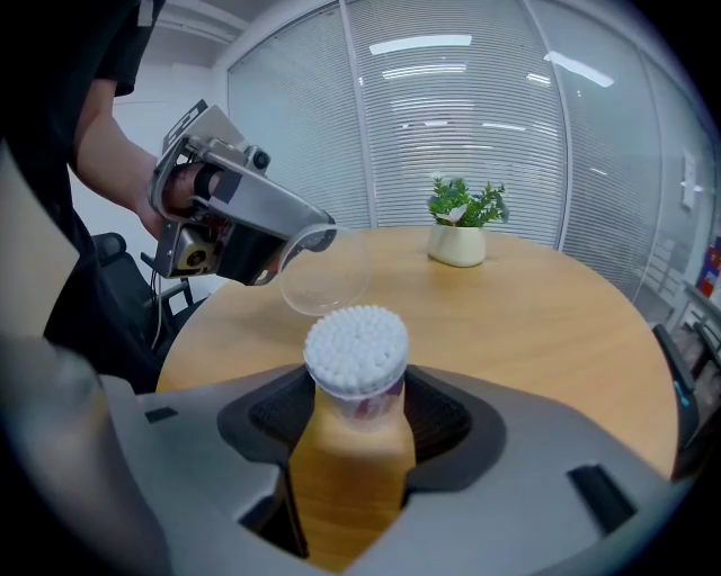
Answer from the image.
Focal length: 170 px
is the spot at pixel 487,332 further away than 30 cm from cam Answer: No
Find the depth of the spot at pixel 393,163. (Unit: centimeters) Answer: Maybe 76.7 cm.
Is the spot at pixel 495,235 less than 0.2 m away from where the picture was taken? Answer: No
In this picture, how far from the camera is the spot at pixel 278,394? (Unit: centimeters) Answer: Close to 6.2 cm.
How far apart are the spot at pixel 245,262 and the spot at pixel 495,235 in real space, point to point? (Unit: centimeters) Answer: 74.8 cm or so.
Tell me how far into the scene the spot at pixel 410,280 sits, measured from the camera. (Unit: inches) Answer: The spot at pixel 410,280 sits about 11.5 in away.
